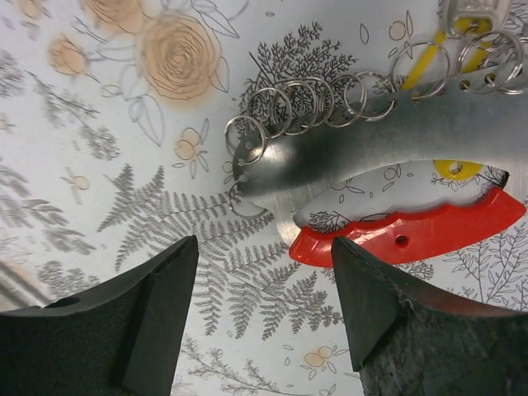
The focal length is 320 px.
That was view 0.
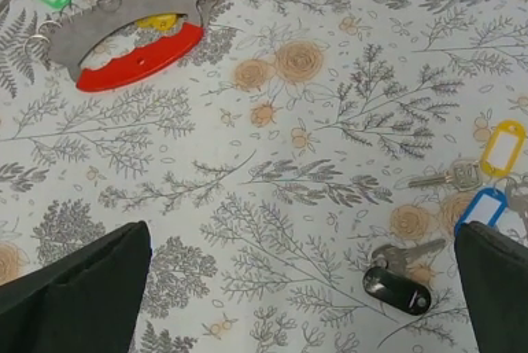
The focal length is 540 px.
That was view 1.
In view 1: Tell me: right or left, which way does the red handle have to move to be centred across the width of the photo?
Right

